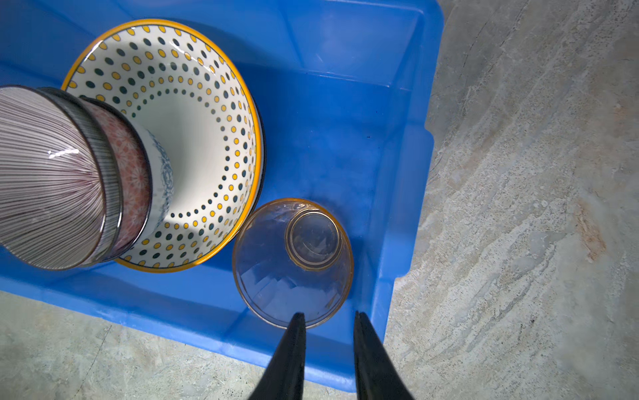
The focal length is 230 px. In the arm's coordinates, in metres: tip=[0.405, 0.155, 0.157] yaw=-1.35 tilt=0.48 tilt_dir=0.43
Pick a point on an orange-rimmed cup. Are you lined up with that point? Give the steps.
Orange-rimmed cup: pixel (294, 263)
Where the gripper would land: (334, 280)
Offset right in the image: about -0.028 m
Offset up in the image: about 0.008 m
Image right, in the arm's axes = (cos(yaw), sin(yaw)) = (cos(-1.35), sin(-1.35)) = (0.219, -0.976)
Image up, in the arm's axes = (-sin(yaw), cos(yaw)) = (0.976, 0.219)
Move = offset right * image right + offset up * image up = -0.028 * (0.219, -0.976) + 0.008 * (0.976, 0.219) = (0.002, 0.029) m
New position = tip + move = (0.405, 0.155) + (0.002, 0.029) = (0.407, 0.184) m
Distance to move = sqrt(0.002^2 + 0.029^2) = 0.029 m
Lined up (within 0.02 m)? 0.029 >= 0.02, so no
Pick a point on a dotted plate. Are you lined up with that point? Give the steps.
Dotted plate: pixel (193, 103)
Where the gripper would land: (334, 280)
Offset right in the image: about -0.140 m
Offset up in the image: about 0.136 m
Image right, in the arm's axes = (cos(yaw), sin(yaw)) = (cos(-1.35), sin(-1.35)) = (0.219, -0.976)
Image up, in the arm's axes = (-sin(yaw), cos(yaw)) = (0.976, 0.219)
Move = offset right * image right + offset up * image up = -0.140 * (0.219, -0.976) + 0.136 * (0.976, 0.219) = (0.102, 0.166) m
New position = tip + move = (0.405, 0.155) + (0.102, 0.166) = (0.507, 0.321) m
Distance to move = sqrt(0.102^2 + 0.166^2) = 0.195 m
Lined up (within 0.02 m)? 0.195 >= 0.02, so no
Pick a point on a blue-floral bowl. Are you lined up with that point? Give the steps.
Blue-floral bowl: pixel (162, 183)
Where the gripper would land: (334, 280)
Offset right in the image: about -0.136 m
Offset up in the image: about 0.061 m
Image right, in the arm's axes = (cos(yaw), sin(yaw)) = (cos(-1.35), sin(-1.35)) = (0.219, -0.976)
Image up, in the arm's axes = (-sin(yaw), cos(yaw)) = (0.976, 0.219)
Move = offset right * image right + offset up * image up = -0.136 * (0.219, -0.976) + 0.061 * (0.976, 0.219) = (0.030, 0.146) m
New position = tip + move = (0.405, 0.155) + (0.030, 0.146) = (0.435, 0.301) m
Distance to move = sqrt(0.030^2 + 0.146^2) = 0.149 m
Lined up (within 0.02 m)? 0.149 >= 0.02, so no
